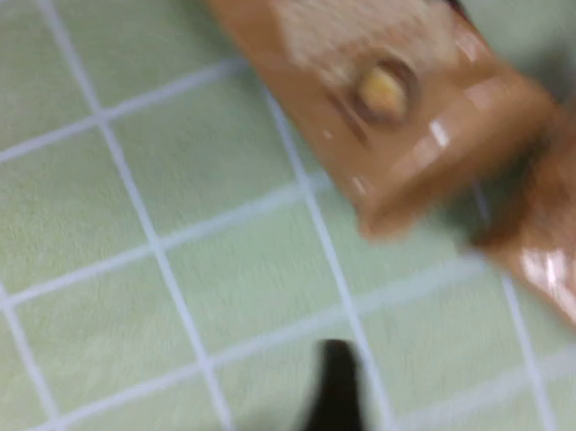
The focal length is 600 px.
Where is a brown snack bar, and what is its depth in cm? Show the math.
Position in the image: (397, 94)
Opposite edges: (290, 118), (453, 9)
Apparent span = √((453 − 290)² + (118 − 9)²) = 196 px
True span ≈ 4.9 cm
Distance from the camera = focal length × true span / apparent span = 600 × 4.9 / 196 = 15.0 cm
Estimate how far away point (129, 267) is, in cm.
17.3
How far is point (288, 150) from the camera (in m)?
0.170
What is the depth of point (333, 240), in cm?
17.5
